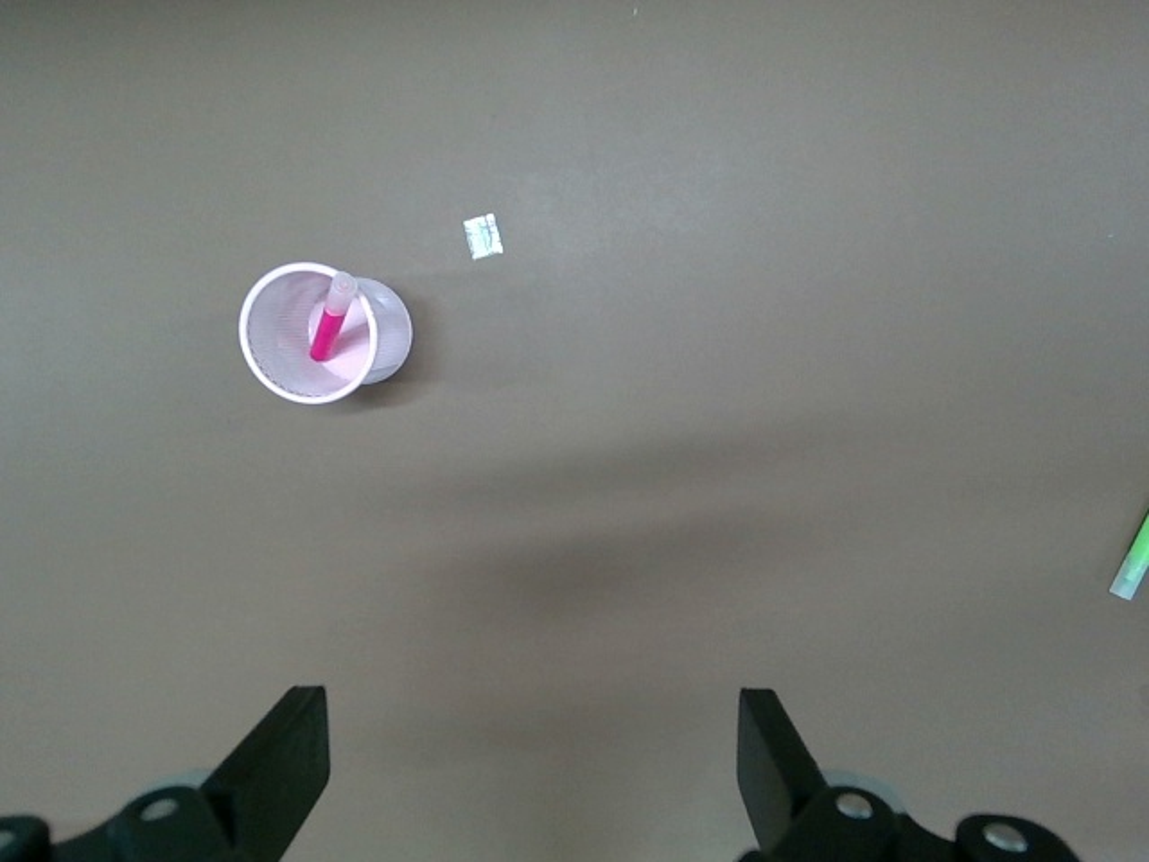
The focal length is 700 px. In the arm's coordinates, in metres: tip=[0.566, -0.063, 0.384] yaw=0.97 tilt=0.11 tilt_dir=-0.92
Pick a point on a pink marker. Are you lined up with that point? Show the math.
Pink marker: pixel (345, 286)
Where the gripper would land: (584, 422)
Gap right in the image ≈ -0.144 m
Gap up in the image ≈ 0.105 m
Image right, in the arm's axes = (cos(yaw), sin(yaw)) = (cos(0.97), sin(0.97)) = (0.565, 0.825)
Image up, in the arm's axes = (-sin(yaw), cos(yaw)) = (-0.825, 0.565)
Move = gap right × image right + gap up × image up = -0.144 × (0.565, 0.825) + 0.105 × (-0.825, 0.565) = (-0.168, -0.059) m
New position = tip + move = (0.566, -0.063) + (-0.168, -0.059) = (0.398, -0.122) m
Distance to move = √((-0.168)² + (-0.059)²) = 0.178 m
Lined up (within 0.02 m)? 0.178 ≥ 0.02, so no
